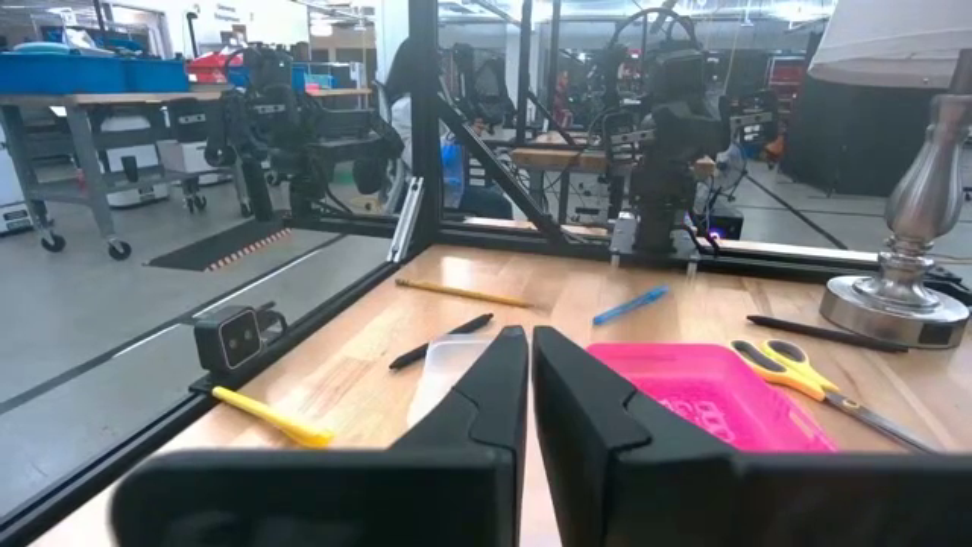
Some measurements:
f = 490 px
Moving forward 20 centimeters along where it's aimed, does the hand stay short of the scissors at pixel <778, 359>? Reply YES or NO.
YES.

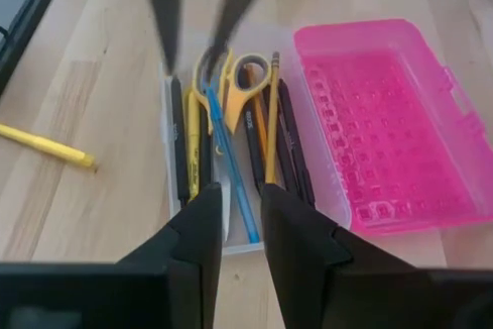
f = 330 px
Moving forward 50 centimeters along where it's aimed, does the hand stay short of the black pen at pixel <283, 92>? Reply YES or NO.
NO.

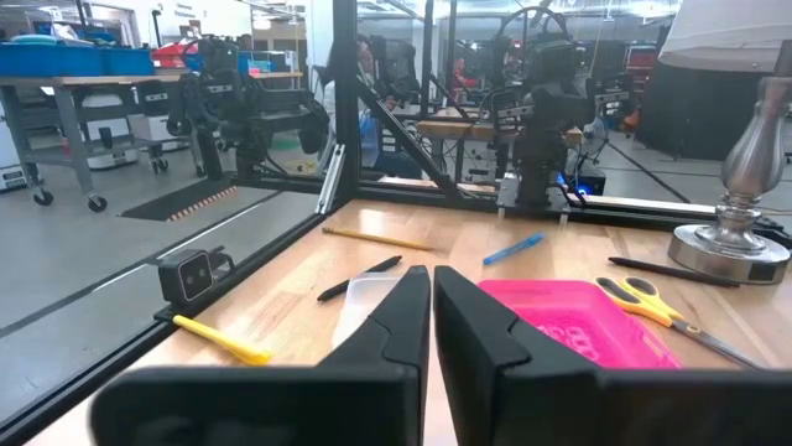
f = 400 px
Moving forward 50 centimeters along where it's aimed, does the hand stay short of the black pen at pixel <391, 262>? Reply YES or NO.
NO.

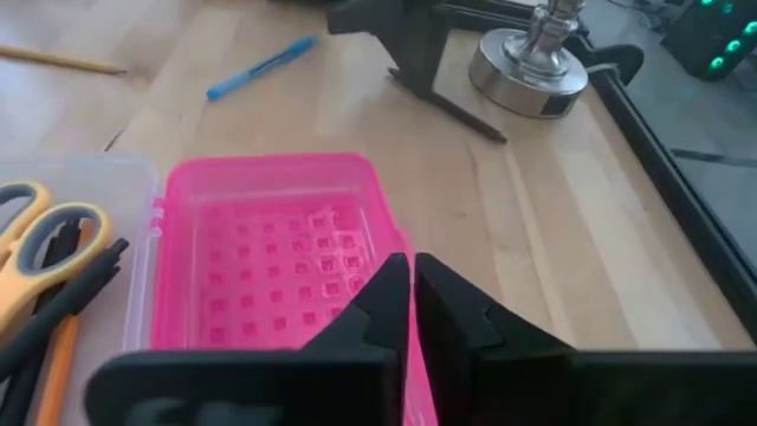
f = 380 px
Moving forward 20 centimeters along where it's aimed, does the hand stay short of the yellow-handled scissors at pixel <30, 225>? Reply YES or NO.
NO.

